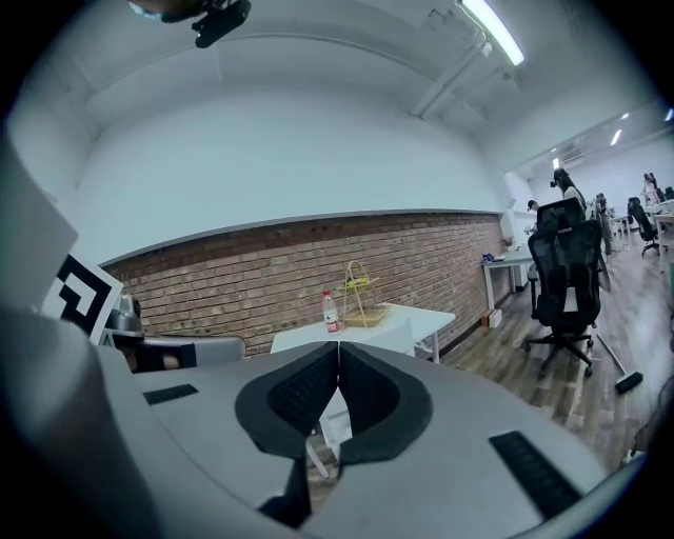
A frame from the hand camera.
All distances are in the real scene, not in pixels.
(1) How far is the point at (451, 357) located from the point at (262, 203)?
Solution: 80.5 inches
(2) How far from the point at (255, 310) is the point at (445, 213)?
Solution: 78.9 inches
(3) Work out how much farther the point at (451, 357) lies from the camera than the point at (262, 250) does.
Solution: 10.7 inches
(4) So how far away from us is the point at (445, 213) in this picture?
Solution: 59.9 inches
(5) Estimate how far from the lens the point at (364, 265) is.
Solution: 45.9 inches
